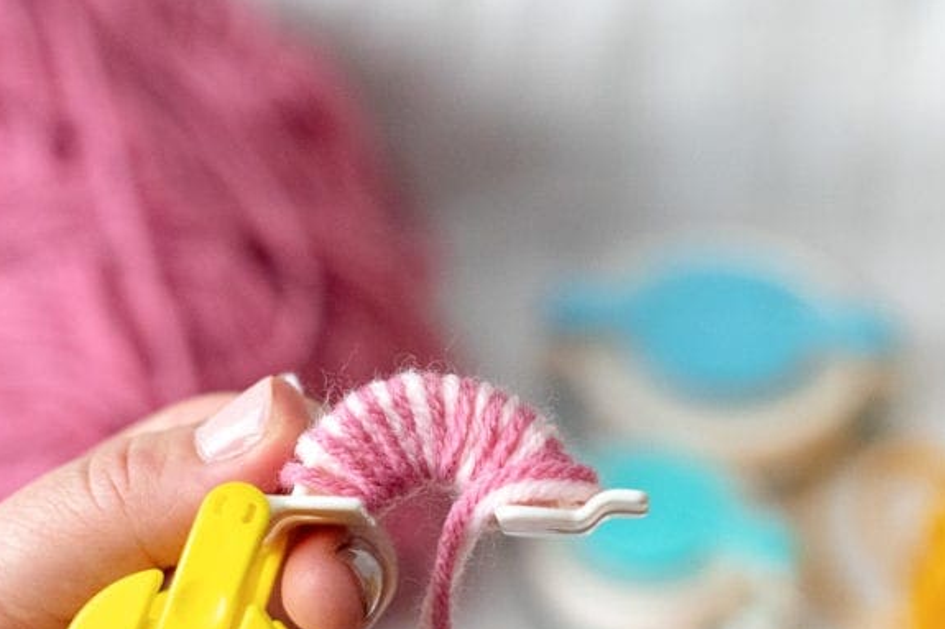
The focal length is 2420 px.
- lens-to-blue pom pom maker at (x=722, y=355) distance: 62.6 centimetres.
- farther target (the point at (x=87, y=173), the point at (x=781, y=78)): The point at (x=781, y=78).
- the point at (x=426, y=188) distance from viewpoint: 65.8 centimetres.
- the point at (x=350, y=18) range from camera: 62.1 centimetres.
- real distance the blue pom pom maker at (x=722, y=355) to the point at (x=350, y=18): 12.9 centimetres.
